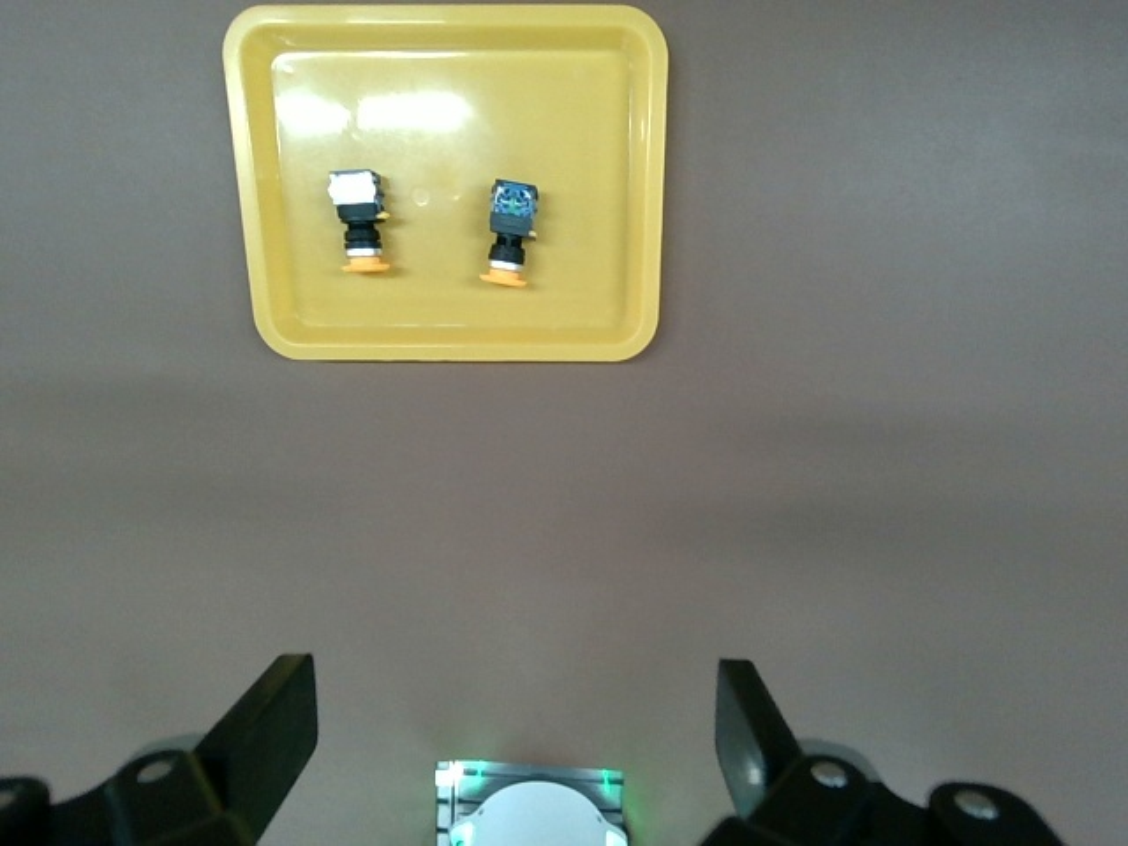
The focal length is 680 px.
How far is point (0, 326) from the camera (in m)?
0.592
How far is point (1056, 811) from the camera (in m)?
0.712
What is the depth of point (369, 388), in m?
0.601
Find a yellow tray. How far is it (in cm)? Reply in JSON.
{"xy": [445, 97], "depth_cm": 53.5}
